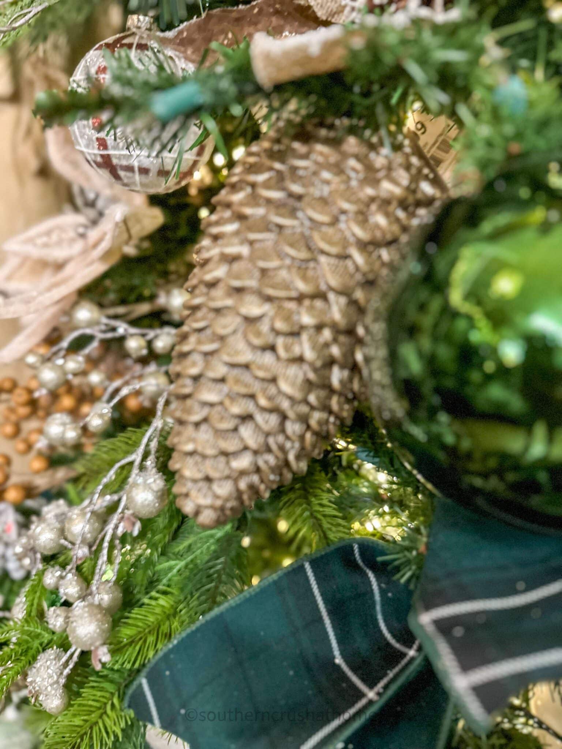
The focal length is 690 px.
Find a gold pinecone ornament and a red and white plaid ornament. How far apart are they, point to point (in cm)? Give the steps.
Gold pinecone ornament: pixel (286, 308), depth ≈ 23.2 cm
Red and white plaid ornament: pixel (118, 141), depth ≈ 30.0 cm
Difference in the image plane ≈ 10.7 cm
Depth difference = 30.0 - 23.2 = 6.8 cm
Total distance = √(difference in the image plane² + depth difference²) = √(10.7² + 6.8²) = 12.7 cm
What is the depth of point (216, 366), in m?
0.24
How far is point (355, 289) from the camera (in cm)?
23.3
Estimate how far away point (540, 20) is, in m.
0.22
